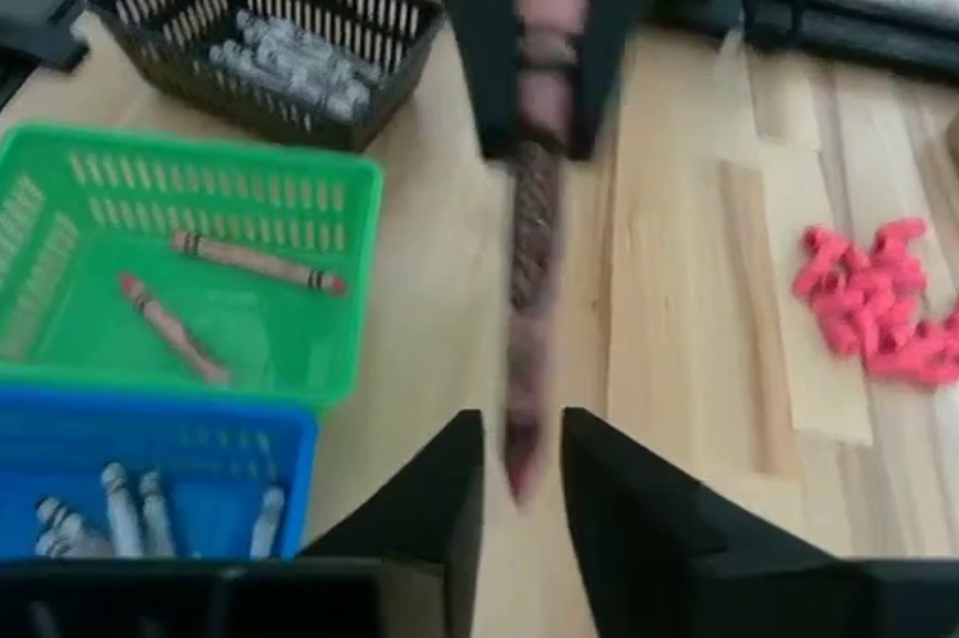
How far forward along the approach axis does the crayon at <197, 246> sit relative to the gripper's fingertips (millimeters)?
Approx. 185 mm.
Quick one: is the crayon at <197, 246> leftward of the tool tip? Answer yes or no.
Yes.
